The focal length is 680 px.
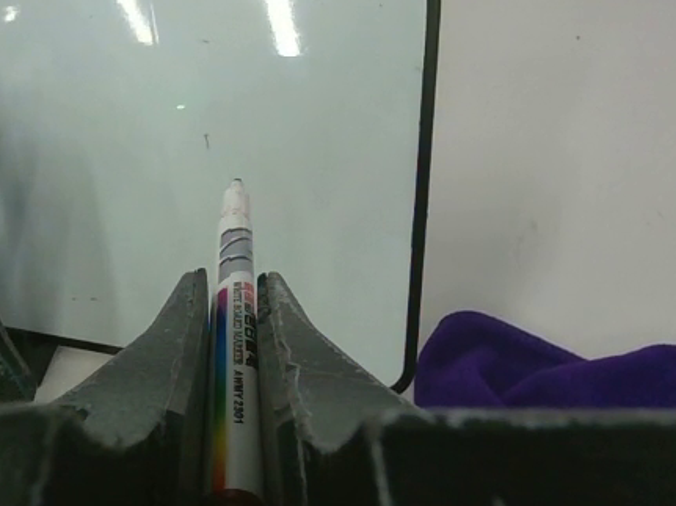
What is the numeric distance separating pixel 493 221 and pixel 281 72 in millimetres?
202

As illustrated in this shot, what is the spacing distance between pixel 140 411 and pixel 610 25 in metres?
0.606

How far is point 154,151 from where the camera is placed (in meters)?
0.337

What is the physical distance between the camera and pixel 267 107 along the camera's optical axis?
1.045ft

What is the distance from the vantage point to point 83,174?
34.9 centimetres

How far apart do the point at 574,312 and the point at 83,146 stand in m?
0.290

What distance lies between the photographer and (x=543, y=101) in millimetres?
533

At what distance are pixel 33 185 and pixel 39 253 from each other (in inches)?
1.55

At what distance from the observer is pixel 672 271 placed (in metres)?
0.425

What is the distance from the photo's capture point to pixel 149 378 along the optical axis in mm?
85

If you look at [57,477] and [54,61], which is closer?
[57,477]

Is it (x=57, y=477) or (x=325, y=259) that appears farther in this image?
(x=325, y=259)

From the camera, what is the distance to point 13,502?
31mm

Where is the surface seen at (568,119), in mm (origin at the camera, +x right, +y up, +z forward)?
(165, 98, 517)

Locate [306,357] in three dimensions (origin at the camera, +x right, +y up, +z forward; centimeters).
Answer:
(-0.5, -1.4, 9.5)

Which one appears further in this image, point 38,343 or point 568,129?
point 568,129

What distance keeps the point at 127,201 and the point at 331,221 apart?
0.362 feet

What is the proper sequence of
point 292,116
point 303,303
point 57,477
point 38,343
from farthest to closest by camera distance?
point 38,343 > point 303,303 > point 292,116 > point 57,477

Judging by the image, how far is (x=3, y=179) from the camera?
36.1 cm

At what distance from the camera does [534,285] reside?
42.3 cm

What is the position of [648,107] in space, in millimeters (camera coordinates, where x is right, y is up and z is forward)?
(222, 107, 519)

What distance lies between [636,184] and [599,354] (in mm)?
139

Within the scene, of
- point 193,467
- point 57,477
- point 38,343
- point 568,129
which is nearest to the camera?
point 57,477
